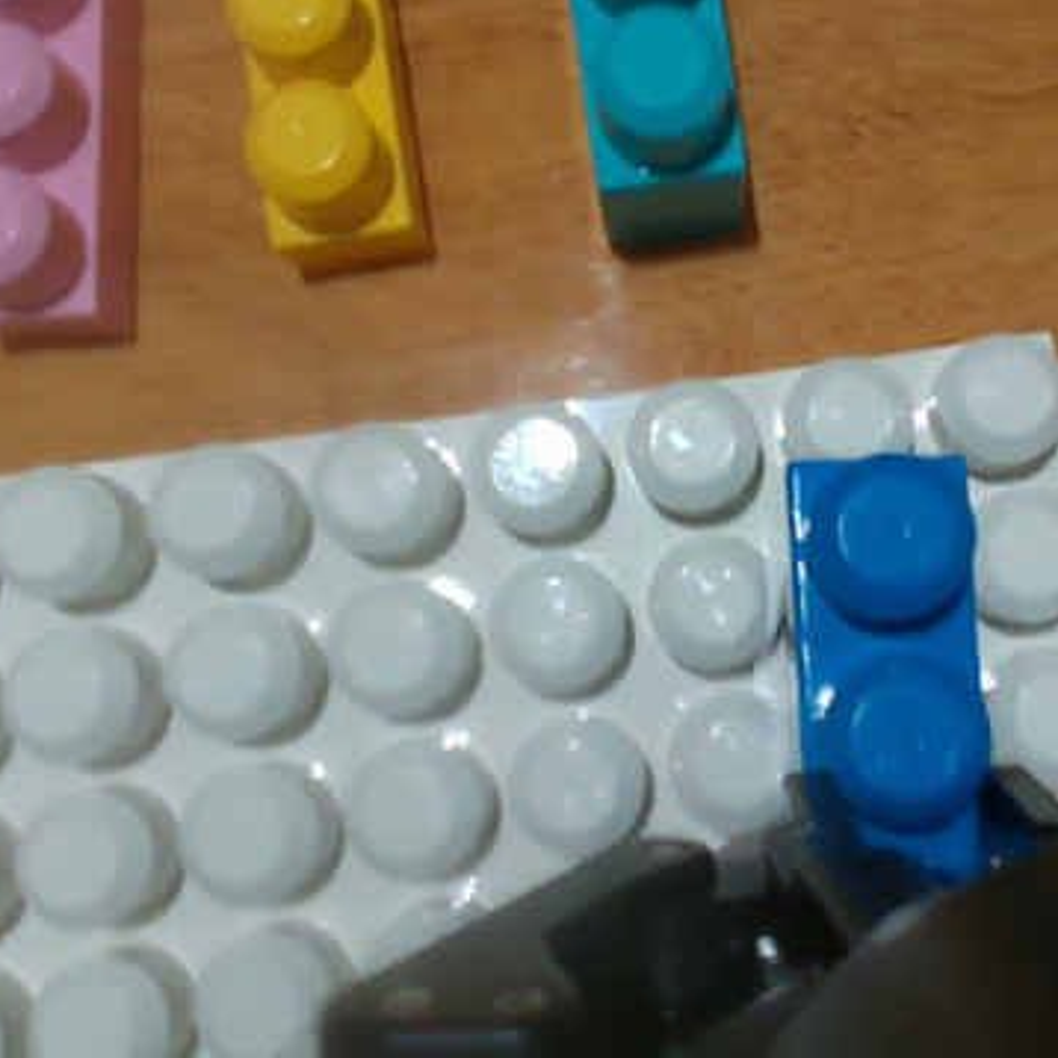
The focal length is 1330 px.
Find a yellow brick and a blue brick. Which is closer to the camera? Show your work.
Yellow brick: at (359, 229), depth ≈ 29.1 cm
Blue brick: at (645, 81), depth ≈ 25.5 cm
Compare the depths: 25.5 < 29.1
Closer to the camera: blue brick
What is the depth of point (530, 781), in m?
0.263
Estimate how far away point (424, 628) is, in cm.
26.6
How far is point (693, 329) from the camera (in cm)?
30.6
